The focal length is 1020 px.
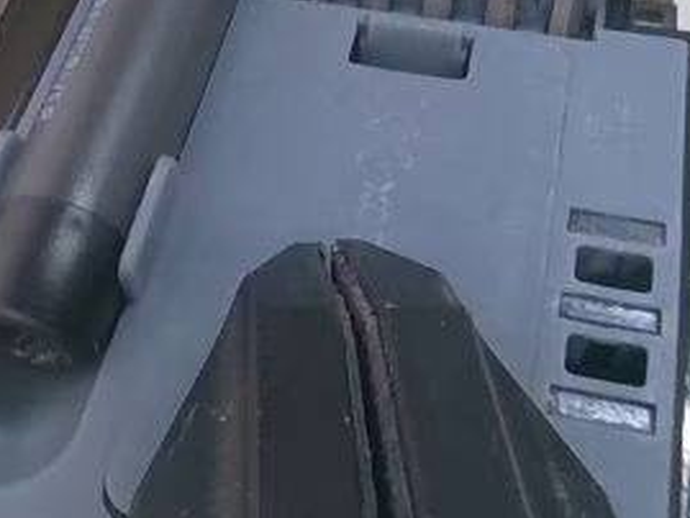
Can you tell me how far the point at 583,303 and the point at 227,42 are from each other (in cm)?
4.9

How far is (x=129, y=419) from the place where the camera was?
9.4 centimetres

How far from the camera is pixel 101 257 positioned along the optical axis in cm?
9.5

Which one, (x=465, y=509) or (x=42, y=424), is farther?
(x=42, y=424)

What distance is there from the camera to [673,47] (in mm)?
119

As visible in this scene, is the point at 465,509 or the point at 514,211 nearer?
the point at 465,509

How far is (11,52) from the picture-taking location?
125 millimetres

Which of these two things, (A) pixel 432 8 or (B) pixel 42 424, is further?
(A) pixel 432 8

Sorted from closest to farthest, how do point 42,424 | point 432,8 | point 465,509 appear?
1. point 465,509
2. point 42,424
3. point 432,8

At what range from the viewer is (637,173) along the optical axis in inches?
4.30

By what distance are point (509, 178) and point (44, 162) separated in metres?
0.047

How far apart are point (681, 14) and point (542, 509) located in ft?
0.323

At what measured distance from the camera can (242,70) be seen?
0.114m

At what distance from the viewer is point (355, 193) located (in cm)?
10.6

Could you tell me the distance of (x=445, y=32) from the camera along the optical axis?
0.385 ft

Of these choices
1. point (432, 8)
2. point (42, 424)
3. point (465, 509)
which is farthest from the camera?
point (432, 8)

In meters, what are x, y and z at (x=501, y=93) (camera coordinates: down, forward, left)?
(-0.018, 0.113, -0.017)

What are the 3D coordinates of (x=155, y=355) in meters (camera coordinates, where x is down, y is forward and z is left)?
(0.009, 0.097, 0.018)

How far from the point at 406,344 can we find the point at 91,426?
3.6 centimetres

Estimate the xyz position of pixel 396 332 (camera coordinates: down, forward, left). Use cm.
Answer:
(0.5, 7.5, -0.4)

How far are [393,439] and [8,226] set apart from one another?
0.047 metres

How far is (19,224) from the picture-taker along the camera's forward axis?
94mm

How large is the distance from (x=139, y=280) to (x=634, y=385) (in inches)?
1.86
